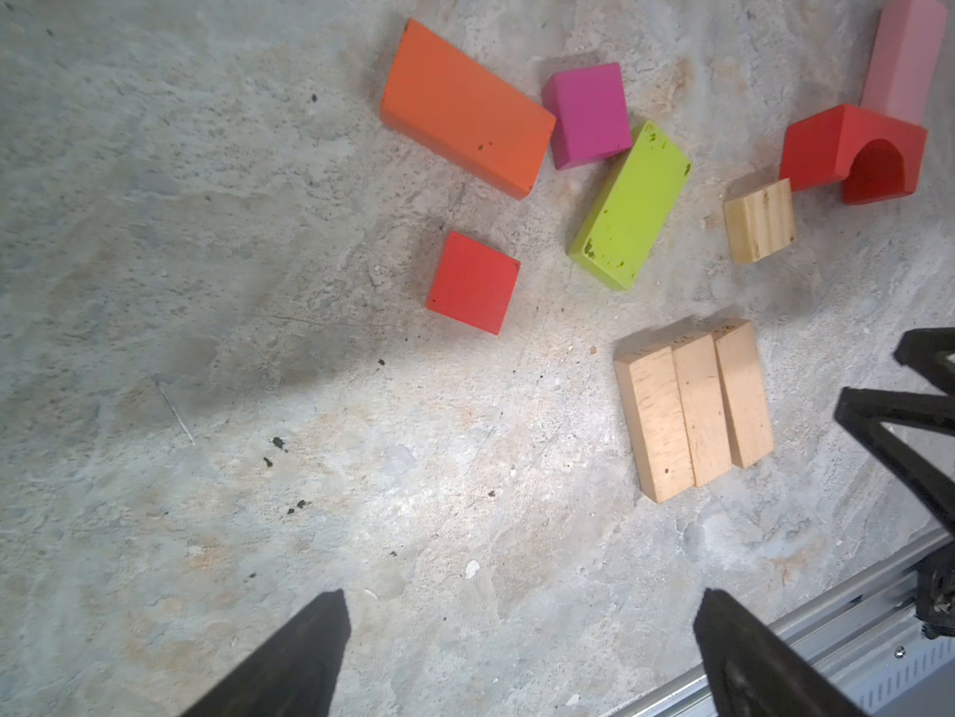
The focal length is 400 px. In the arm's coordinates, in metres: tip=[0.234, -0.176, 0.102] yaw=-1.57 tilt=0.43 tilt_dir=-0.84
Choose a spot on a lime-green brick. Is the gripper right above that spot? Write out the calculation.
Lime-green brick: at (636, 200)
Where the gripper would land: (448, 462)
Offset right in the picture ~ 0.082 m
Offset up in the picture ~ 0.109 m
Picture right, in the arm's axes = (cos(yaw), sin(yaw)) = (cos(-1.57), sin(-1.57)) = (0.001, -1.000)
Picture up, in the arm's axes = (-sin(yaw), cos(yaw)) = (1.000, 0.001)
Move = offset right * picture right + offset up * picture up = 0.082 * (0.001, -1.000) + 0.109 * (1.000, 0.001) = (0.109, -0.082) m
New position = tip + move = (0.234, -0.176) + (0.109, -0.082) = (0.343, -0.258) m
Length of the move = sqrt(0.109**2 + (-0.082)**2) = 0.136 m
Lined up (within 0.02 m)? 0.136 >= 0.02, so no
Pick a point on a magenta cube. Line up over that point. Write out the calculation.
Magenta cube: at (585, 100)
Where the gripper would land: (448, 462)
Offset right in the picture ~ 0.055 m
Offset up in the picture ~ 0.142 m
Picture right, in the arm's axes = (cos(yaw), sin(yaw)) = (cos(-1.57), sin(-1.57)) = (0.001, -1.000)
Picture up, in the arm's axes = (-sin(yaw), cos(yaw)) = (1.000, 0.001)
Move = offset right * picture right + offset up * picture up = 0.055 * (0.001, -1.000) + 0.142 * (1.000, 0.001) = (0.142, -0.055) m
New position = tip + move = (0.234, -0.176) + (0.142, -0.055) = (0.376, -0.231) m
Length of the move = sqrt(0.142**2 + (-0.055)**2) = 0.152 m
Lined up before moving (within 0.02 m)? 0.152 >= 0.02, so no
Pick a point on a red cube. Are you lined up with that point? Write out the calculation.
Red cube: at (473, 285)
Where the gripper would land: (448, 462)
Offset right in the picture ~ 0.009 m
Offset up in the picture ~ 0.074 m
Picture right, in the arm's axes = (cos(yaw), sin(yaw)) = (cos(-1.57), sin(-1.57)) = (0.001, -1.000)
Picture up, in the arm's axes = (-sin(yaw), cos(yaw)) = (1.000, 0.001)
Move = offset right * picture right + offset up * picture up = 0.009 * (0.001, -1.000) + 0.074 * (1.000, 0.001) = (0.074, -0.009) m
New position = tip + move = (0.234, -0.176) + (0.074, -0.009) = (0.308, -0.185) m
Length of the move = sqrt(0.074**2 + (-0.009)**2) = 0.075 m
Lined up (within 0.02 m)? 0.075 >= 0.02, so no
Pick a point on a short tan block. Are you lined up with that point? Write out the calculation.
Short tan block: at (760, 215)
Where the gripper would land: (448, 462)
Offset right in the picture ~ 0.154 m
Offset up in the picture ~ 0.108 m
Picture right, in the arm's axes = (cos(yaw), sin(yaw)) = (cos(-1.57), sin(-1.57)) = (0.001, -1.000)
Picture up, in the arm's axes = (-sin(yaw), cos(yaw)) = (1.000, 0.001)
Move = offset right * picture right + offset up * picture up = 0.154 * (0.001, -1.000) + 0.108 * (1.000, 0.001) = (0.108, -0.154) m
New position = tip + move = (0.234, -0.176) + (0.108, -0.154) = (0.342, -0.330) m
Length of the move = sqrt(0.108**2 + (-0.154)**2) = 0.188 m
Lined up (within 0.02 m)? 0.188 >= 0.02, so no
